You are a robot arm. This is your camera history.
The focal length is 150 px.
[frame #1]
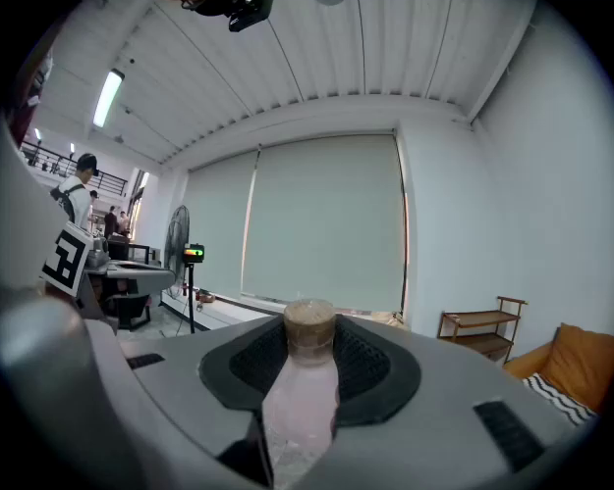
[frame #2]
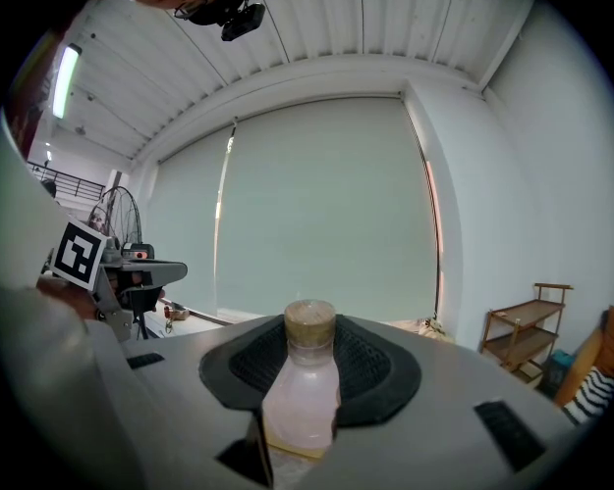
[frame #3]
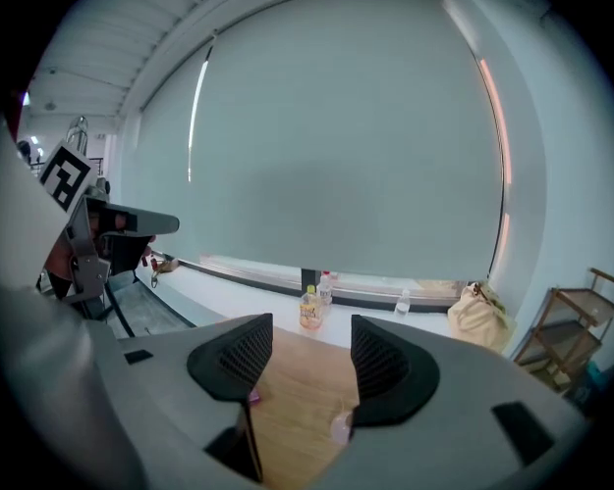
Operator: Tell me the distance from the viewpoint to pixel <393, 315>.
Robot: 0.65 meters
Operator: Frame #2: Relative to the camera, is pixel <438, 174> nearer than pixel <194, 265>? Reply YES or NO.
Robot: YES
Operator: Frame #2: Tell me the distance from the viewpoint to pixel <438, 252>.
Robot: 0.82 meters
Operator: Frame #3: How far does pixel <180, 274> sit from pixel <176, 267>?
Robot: 0.19 meters
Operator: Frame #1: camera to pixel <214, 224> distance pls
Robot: 1.90 meters
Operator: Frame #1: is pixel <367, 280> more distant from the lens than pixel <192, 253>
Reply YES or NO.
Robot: YES
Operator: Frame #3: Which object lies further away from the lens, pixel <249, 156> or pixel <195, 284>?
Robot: pixel <195, 284>
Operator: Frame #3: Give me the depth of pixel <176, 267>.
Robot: 1.18 meters
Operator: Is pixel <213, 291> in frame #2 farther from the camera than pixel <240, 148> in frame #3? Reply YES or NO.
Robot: YES
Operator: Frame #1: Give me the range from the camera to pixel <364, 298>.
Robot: 1.30 meters
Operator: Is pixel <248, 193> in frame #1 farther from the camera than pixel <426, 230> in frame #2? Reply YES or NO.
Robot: YES
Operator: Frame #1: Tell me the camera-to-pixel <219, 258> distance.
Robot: 1.83 meters
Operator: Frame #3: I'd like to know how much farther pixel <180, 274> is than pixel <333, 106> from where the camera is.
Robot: 0.63 meters
